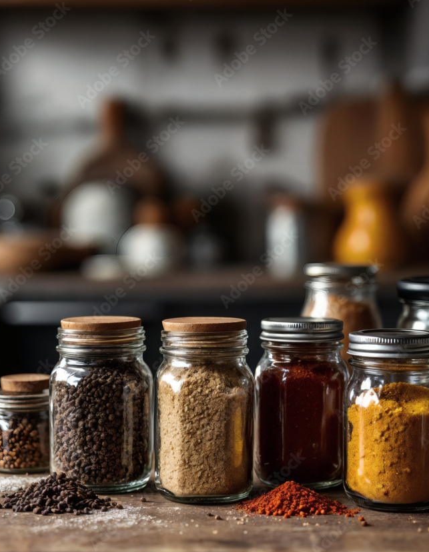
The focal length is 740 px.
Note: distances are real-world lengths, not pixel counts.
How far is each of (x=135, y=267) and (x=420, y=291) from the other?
1835 mm

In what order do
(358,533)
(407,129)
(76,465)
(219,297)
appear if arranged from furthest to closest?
(407,129), (219,297), (76,465), (358,533)

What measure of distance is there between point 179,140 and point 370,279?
2.19m

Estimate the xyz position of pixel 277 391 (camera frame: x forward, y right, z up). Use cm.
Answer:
(84, 7, -13)

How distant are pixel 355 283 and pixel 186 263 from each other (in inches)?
77.2

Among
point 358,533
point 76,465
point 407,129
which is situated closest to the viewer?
point 358,533

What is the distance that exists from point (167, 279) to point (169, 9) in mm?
1222

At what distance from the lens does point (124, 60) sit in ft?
9.98

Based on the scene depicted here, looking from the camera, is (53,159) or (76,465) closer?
(76,465)

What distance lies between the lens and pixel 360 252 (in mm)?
2565

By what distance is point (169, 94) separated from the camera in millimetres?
3055

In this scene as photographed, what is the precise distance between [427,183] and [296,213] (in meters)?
0.56

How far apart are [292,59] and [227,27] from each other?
291 mm

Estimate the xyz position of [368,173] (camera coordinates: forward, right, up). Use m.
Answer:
(2.95, 0.61, 0.41)

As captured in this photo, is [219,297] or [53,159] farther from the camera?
[53,159]

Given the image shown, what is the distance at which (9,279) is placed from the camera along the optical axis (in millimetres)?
2382

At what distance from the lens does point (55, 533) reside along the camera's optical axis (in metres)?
0.69

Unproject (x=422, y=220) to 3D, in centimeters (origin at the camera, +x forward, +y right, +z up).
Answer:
(282, 79, 21)

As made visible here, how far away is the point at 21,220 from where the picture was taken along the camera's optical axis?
3030 mm

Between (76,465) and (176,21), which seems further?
(176,21)

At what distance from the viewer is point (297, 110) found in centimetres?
304

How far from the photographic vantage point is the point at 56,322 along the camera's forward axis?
87.2 inches

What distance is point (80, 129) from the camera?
3075mm
